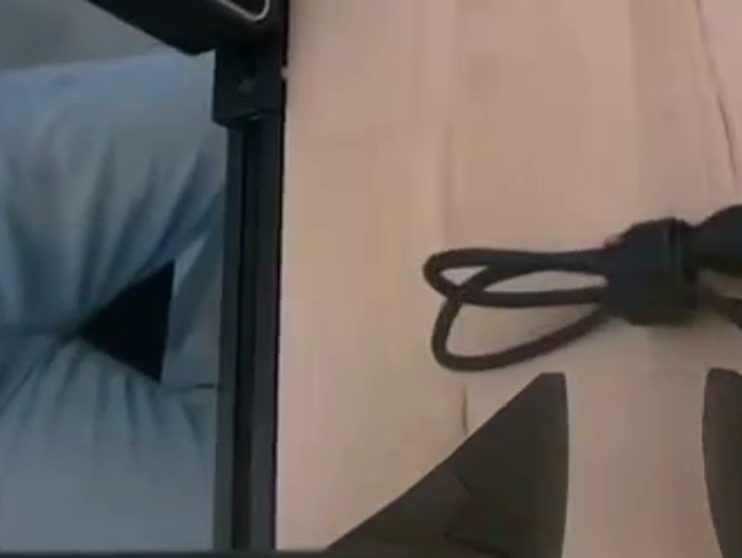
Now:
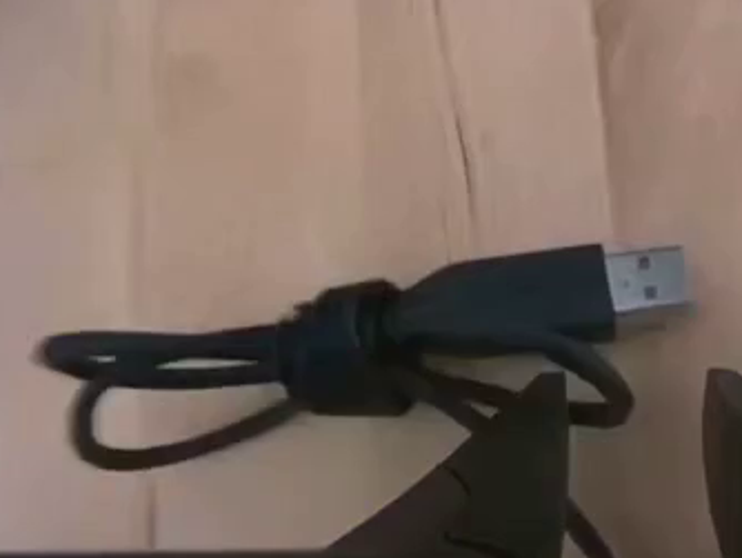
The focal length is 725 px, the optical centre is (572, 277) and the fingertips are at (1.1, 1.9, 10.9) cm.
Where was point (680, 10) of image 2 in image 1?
out of view
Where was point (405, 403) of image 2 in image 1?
[694, 318]
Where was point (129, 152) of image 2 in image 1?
[438, 129]
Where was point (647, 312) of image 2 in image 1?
out of view
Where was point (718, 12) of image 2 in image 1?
out of view
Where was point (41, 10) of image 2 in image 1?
[363, 20]
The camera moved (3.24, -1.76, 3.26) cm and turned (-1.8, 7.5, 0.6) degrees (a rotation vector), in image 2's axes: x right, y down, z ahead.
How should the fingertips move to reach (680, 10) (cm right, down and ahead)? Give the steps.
In image 1: out of view, so can't triangulate
Estimated depth ≈ 12.7 cm
Right of the camera = (x - centre x) · depth / focal length = (680 - 572) · 12.7 / 725 = 1.9 cm
Down from the camera = (y - centre y) · depth / focal length = (10 - 277) · 12.7 / 725 = -4.7 cm
From the fingertips = (right, down, depth) - fingertips = (1.9, -4.7, 12.7) - (1.1, 1.9, 10.9) = (0.8, -6.6, 1.8) cm
Between the fingers? no
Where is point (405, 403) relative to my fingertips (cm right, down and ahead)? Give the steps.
In image 1: (694, 318)
Lens distortion: small
Without the rotation = (694, 318) rotated by (1.8, -7.5, -0.6) degrees = (598, 294)
Disparity in x = 598 - 405 = 193 px
Pixels from centre = 598 - 572 = 26 px
Depth = (focal length · move right - pixels from centre · move ahead) / disparity = (725 · 3.24 - 26 · 3.26) / 193 = (2349 - 84.76) / 193 = 2264.24 / 193 = 11.7 cm
Right of the camera = (x - centre x) · depth / focal length = (405 - 572) · 11.7 / 725 = -2.7 cm
Down from the camera = (y - centre y) · depth / focal length = (403 - 277) · 11.7 / 725 = 2.0 cm
From the fingertips = (right, down, depth) - fingertips = (-2.7, 2.0, 11.7) - (1.1, 1.9, 10.9) = (-3.8, 0.1, 0.8) cm
Between the fingers? maybe
